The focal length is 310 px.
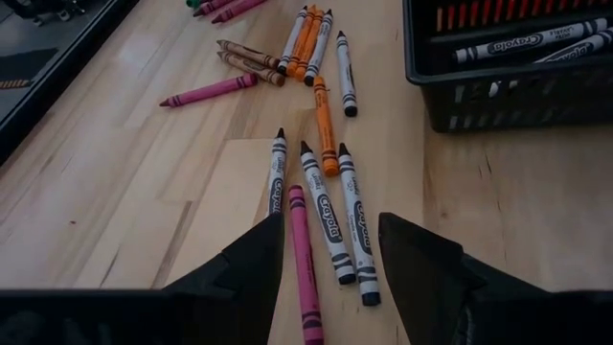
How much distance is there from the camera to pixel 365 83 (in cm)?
21.7

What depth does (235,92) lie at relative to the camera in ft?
0.840

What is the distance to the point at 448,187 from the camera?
0.159 m

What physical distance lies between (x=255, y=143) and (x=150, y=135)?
103 mm

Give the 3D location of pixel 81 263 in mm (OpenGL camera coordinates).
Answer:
(-149, -58, -202)

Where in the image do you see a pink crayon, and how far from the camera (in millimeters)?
(305,259), 155 millimeters

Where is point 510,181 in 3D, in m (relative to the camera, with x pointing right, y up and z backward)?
(0.099, -0.003, -0.151)

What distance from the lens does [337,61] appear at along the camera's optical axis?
0.232 m

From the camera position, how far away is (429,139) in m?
0.177

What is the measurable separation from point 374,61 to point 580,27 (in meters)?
0.119

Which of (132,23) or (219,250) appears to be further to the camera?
(132,23)

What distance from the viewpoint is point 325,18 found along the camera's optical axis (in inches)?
10.35

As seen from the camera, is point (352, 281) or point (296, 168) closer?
point (352, 281)

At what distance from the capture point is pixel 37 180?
268 millimetres

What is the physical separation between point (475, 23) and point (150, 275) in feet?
0.855

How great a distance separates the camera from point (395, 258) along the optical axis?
91mm

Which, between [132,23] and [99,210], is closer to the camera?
[99,210]

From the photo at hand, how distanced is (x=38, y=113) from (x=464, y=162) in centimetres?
41.4
